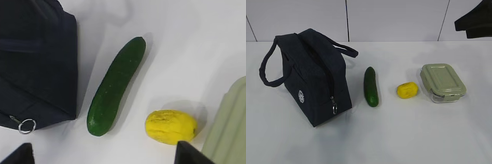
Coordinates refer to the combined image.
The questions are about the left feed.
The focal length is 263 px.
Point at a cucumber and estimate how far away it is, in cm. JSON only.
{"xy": [116, 84], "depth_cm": 41.3}
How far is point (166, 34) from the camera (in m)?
0.434
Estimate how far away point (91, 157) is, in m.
0.435
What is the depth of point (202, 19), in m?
0.409
